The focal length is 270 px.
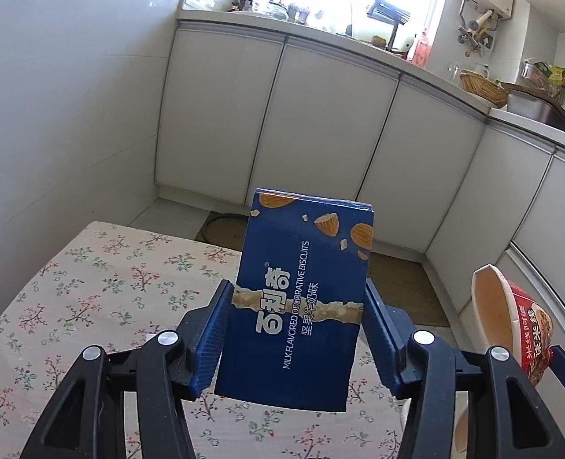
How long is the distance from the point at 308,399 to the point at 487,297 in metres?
0.14

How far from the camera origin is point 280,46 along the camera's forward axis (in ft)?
2.38

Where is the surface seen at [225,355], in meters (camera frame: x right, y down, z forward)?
(-0.023, 0.051, 0.100)

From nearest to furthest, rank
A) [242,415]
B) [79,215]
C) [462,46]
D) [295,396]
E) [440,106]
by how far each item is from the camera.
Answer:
1. [295,396]
2. [242,415]
3. [79,215]
4. [440,106]
5. [462,46]

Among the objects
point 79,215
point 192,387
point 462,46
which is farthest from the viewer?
point 462,46

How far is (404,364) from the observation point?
0.222 feet

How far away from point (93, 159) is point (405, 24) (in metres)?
1.36

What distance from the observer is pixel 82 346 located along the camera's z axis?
10.40 inches

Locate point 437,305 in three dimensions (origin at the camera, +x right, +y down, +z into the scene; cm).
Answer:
(60.5, 30.5, 91.8)

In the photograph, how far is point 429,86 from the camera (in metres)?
0.74

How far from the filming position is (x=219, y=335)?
94 mm

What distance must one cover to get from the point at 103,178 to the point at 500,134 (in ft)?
4.27

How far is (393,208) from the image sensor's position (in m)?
0.99

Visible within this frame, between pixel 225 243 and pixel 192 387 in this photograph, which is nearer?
pixel 192 387

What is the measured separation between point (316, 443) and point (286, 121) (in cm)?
86.6

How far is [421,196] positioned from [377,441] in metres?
0.90

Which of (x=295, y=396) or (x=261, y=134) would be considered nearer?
(x=295, y=396)

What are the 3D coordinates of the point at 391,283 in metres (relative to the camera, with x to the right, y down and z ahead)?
(0.418, 0.213, 0.975)

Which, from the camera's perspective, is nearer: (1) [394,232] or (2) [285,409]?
(2) [285,409]

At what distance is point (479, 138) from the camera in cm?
79.3

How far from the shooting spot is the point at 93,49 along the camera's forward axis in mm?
407

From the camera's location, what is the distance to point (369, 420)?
283 mm

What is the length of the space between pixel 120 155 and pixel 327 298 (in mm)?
846
